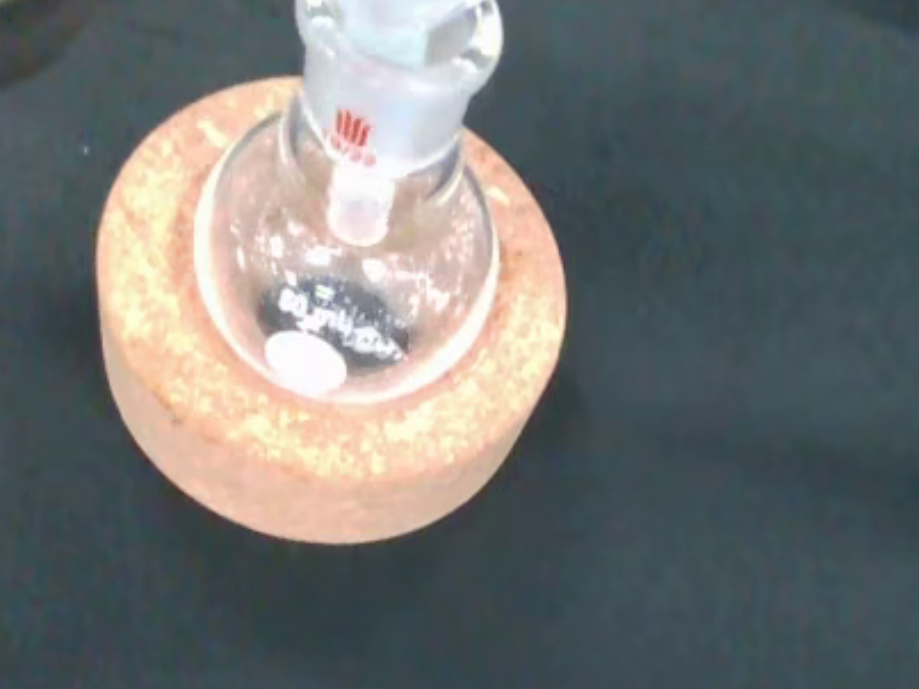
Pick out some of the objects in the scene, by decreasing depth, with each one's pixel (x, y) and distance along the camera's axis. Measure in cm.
white round object: [304, 363], 22.3 cm
round cork stand: [267, 459], 22.1 cm

